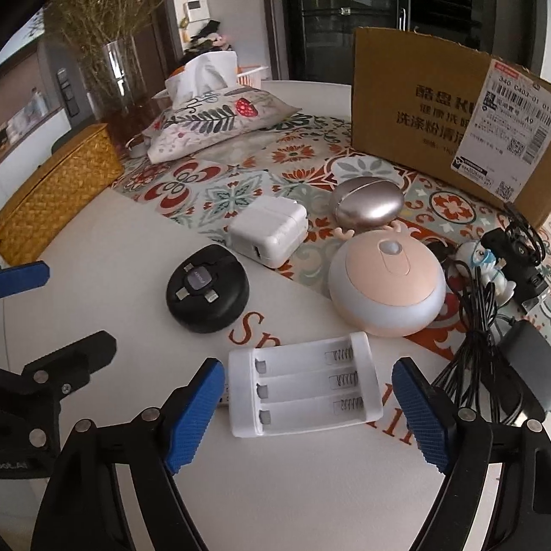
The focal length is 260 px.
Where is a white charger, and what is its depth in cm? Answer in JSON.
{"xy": [272, 226], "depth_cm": 16.4}
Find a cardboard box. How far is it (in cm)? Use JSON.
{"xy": [418, 92], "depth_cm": 17.2}
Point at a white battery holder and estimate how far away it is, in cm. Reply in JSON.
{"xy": [317, 385], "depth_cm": 12.7}
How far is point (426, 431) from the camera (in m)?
0.070
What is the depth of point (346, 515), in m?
0.095
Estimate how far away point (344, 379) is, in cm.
12.6
